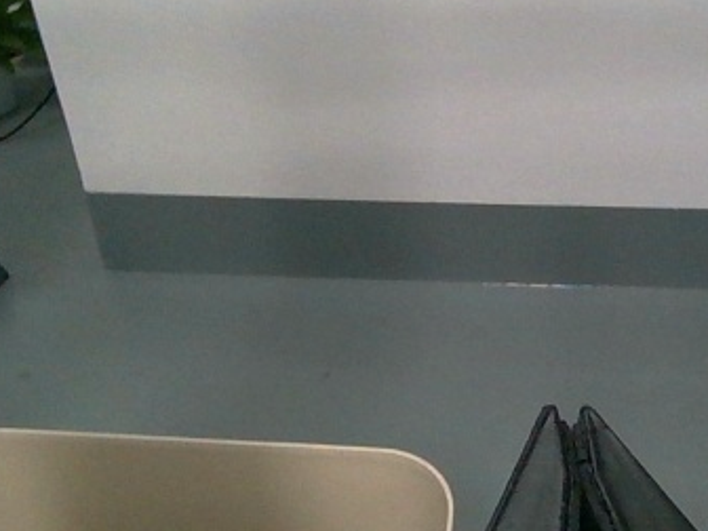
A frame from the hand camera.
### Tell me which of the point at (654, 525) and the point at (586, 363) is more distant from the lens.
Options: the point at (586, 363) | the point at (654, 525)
the point at (586, 363)

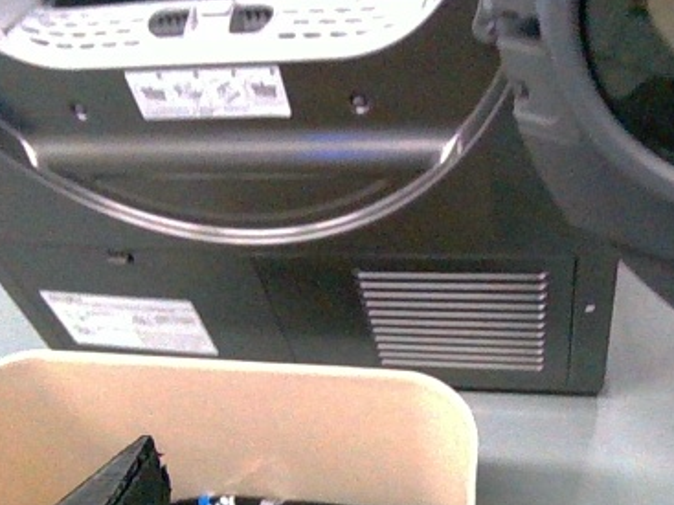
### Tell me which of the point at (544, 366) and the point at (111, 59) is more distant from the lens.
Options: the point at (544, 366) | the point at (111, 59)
the point at (544, 366)

